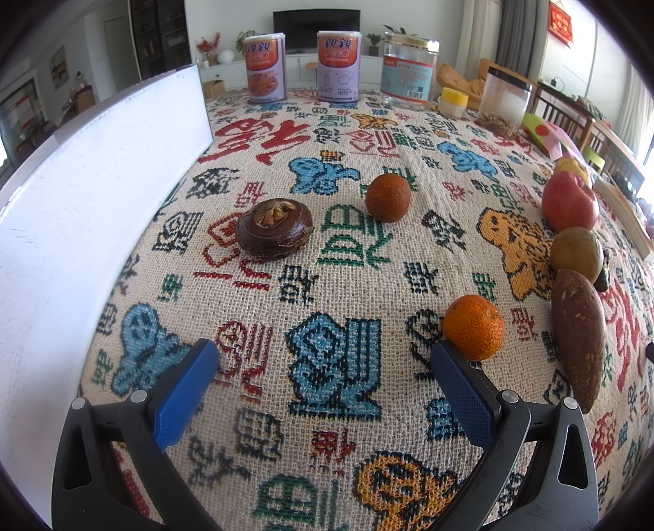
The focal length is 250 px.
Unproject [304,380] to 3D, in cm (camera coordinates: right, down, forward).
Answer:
(-0.9, 4.9, 10.5)

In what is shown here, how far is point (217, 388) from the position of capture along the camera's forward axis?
0.329ft

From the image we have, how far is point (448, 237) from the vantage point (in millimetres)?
157

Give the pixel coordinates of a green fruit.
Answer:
[576,254]

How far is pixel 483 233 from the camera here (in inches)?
6.32

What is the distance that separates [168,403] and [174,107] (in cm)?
22.5

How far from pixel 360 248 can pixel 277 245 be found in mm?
50

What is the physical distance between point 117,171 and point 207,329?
0.409ft

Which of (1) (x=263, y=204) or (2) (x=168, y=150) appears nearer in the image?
(1) (x=263, y=204)

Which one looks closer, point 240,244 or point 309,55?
point 240,244

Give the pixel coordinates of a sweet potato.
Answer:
(578, 339)

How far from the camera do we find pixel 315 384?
10.4 centimetres

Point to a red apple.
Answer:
(570, 200)

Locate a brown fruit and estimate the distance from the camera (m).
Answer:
[274,229], 0.130 m

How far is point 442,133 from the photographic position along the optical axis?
0.268 meters

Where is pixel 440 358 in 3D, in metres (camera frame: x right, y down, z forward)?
(0.051, 0.038, 0.098)

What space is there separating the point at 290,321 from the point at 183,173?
0.184 metres

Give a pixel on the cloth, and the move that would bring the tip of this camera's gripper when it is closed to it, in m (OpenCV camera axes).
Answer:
(348, 253), offset (0.014, -0.045, 0.016)

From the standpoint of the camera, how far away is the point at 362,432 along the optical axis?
0.296 feet

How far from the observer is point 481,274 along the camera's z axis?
138mm

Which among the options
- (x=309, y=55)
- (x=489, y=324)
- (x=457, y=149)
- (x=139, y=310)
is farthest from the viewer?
(x=309, y=55)

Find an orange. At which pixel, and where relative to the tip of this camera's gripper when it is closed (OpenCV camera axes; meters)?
[473,328], offset (0.066, -0.009, -0.035)

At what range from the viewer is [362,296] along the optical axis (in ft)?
0.426
